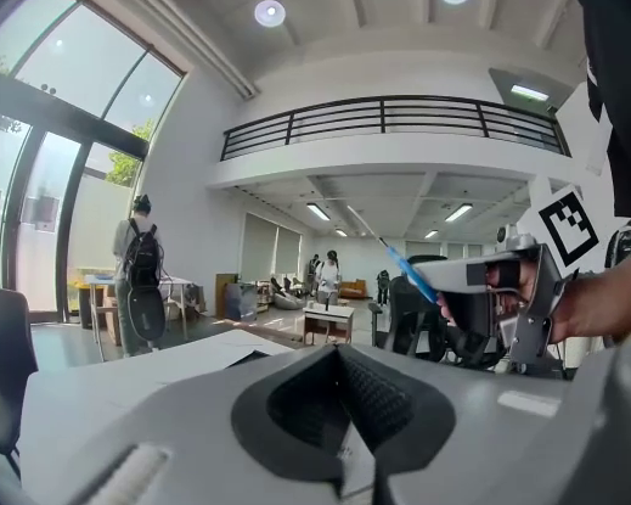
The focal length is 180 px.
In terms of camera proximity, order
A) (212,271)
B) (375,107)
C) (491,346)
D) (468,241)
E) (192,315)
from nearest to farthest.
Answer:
(491,346) < (375,107) < (192,315) < (212,271) < (468,241)

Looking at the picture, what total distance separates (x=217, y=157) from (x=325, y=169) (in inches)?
101.14

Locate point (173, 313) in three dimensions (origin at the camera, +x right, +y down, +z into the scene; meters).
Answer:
(-2.185, 0.912, 2.404)

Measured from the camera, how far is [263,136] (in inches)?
125.74

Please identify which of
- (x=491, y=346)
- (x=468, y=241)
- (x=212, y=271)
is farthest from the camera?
(x=468, y=241)

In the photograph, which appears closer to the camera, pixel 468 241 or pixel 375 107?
pixel 375 107

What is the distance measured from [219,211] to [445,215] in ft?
18.249

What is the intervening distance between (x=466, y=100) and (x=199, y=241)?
5.370m

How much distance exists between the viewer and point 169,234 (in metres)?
2.814

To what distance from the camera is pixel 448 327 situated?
133.4 centimetres

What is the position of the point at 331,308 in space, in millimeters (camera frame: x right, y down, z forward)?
(205, 761, 2420)

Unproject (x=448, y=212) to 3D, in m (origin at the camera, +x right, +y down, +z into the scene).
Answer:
(3.339, -1.039, 3.901)

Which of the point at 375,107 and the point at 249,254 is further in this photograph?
the point at 249,254

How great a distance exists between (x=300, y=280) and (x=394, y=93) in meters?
6.051

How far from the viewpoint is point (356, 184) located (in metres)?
3.362

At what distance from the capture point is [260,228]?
526.0cm

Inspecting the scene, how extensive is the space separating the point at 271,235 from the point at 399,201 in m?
3.859

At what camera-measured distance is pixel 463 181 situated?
8.251ft

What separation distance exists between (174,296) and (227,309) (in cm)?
156.3

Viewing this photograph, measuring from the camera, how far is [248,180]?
3141 millimetres

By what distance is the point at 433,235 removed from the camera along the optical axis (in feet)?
17.540

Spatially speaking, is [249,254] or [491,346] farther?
[249,254]

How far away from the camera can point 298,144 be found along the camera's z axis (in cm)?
267.1
